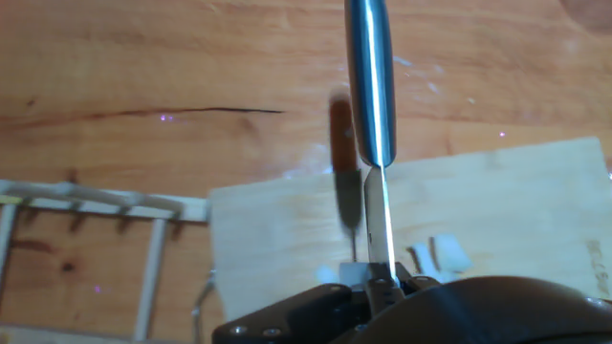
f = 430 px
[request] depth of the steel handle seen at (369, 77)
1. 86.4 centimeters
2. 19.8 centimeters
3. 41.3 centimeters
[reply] 2.
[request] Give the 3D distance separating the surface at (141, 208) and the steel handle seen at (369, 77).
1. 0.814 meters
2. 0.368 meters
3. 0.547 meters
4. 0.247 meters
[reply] 4.
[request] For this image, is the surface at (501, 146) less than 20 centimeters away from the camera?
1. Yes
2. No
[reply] 2.
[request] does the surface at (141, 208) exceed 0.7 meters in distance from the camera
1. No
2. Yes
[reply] 1.
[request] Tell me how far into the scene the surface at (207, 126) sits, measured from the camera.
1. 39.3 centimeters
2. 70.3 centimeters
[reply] 1.
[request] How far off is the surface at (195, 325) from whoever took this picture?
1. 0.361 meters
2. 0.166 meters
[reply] 1.
